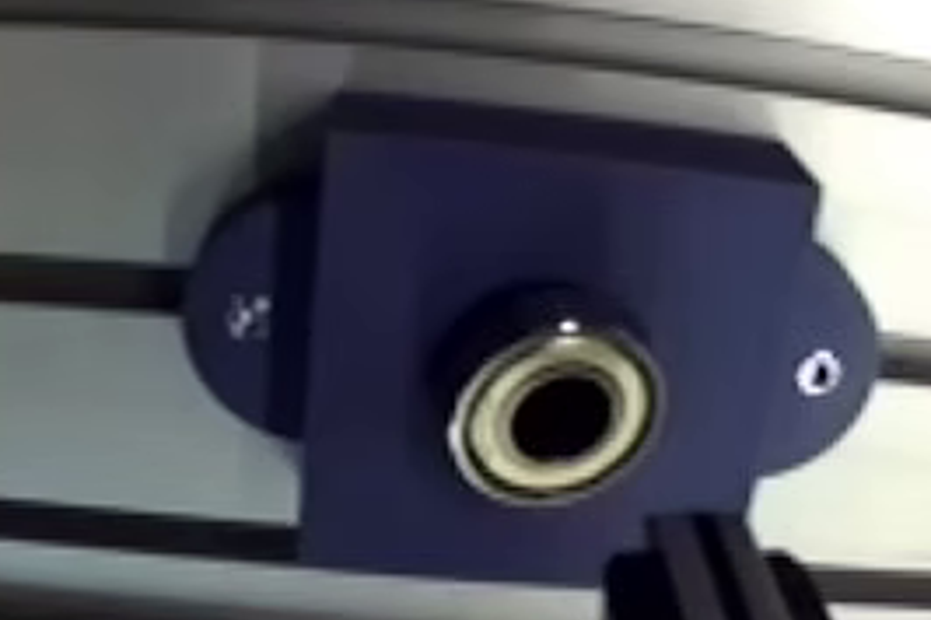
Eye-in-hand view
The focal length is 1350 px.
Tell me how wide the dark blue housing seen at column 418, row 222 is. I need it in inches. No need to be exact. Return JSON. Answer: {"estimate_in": 3}
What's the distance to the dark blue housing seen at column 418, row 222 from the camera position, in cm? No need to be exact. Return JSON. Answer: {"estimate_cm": 20}
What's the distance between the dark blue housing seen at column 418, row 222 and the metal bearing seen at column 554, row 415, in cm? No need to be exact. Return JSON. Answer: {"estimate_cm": 4}
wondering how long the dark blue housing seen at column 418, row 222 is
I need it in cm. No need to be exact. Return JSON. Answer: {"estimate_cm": 12}
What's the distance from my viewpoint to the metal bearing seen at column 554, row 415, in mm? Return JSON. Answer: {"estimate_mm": 207}
